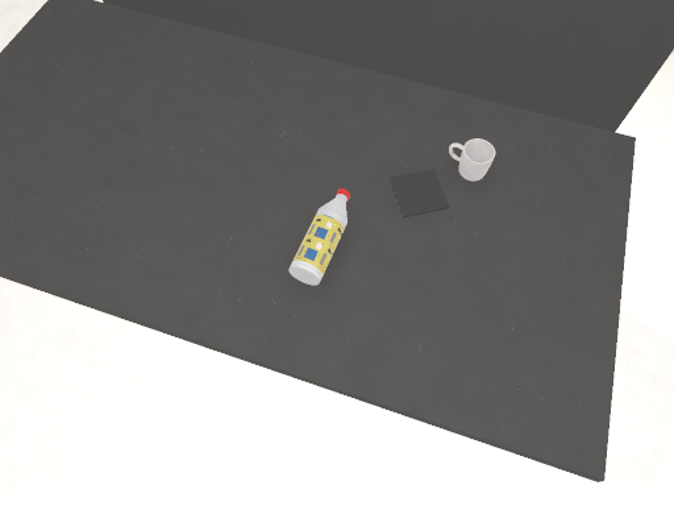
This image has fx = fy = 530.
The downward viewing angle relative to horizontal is 62 deg.
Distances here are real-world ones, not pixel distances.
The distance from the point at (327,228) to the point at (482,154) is 429 mm.
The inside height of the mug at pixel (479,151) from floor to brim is 67 mm.
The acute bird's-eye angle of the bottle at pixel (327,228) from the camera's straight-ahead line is 20 deg.
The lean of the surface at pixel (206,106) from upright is 90 deg.
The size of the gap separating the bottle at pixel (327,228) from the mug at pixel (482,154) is 265 mm.
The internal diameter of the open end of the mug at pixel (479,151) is 65 mm.
